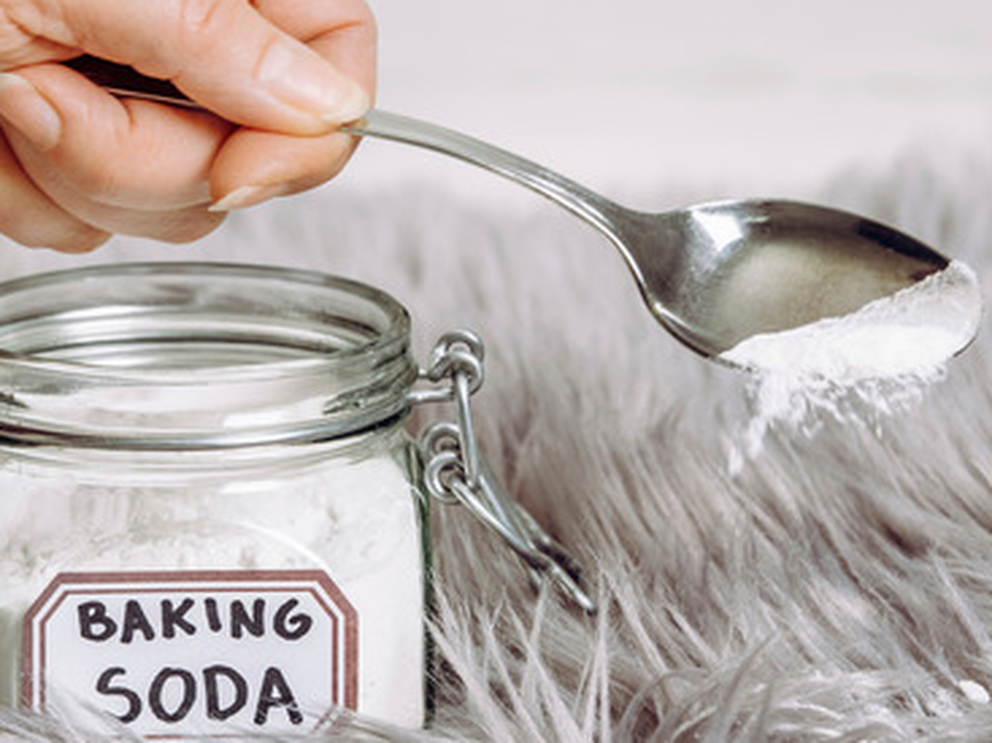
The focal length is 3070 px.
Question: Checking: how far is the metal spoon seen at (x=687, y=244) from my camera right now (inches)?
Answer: Around 21.7 inches.

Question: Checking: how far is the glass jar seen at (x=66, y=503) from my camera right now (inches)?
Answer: Around 19.3 inches.

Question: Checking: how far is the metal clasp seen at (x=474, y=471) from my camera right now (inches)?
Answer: Around 20.4 inches.

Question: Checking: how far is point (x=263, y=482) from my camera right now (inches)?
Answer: Around 19.4 inches.

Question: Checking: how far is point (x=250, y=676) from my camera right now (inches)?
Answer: Around 19.1 inches.

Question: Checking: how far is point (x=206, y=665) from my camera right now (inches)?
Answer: Around 19.0 inches.

